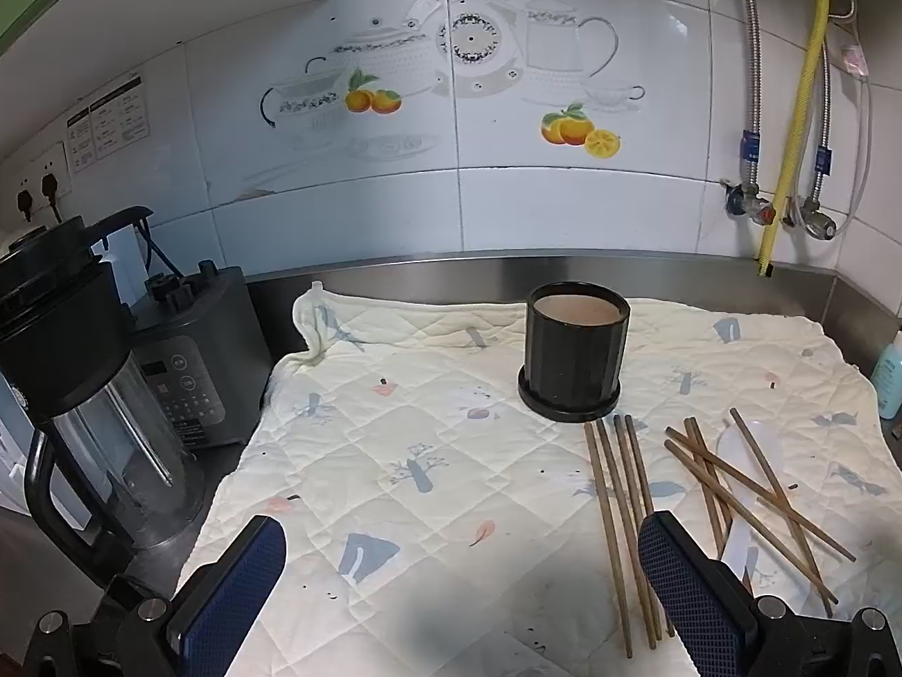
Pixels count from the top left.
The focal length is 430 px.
What gripper opening do I need for the round black holder near (x=576, y=333) (centimeters)? Roughly is fine. Digits only.
=> 10
Looking at this photo, what's the depth of the slim wooden chopstick near (x=595, y=459) (centimeters)? Roughly is fine. Digits only.
=> 38
Estimate the true distance between the round black holder near (x=576, y=333) and the pale wooden chopstick near (x=722, y=465). Report lengths in centimeters. Roughly is fine. Digits only.
=> 19
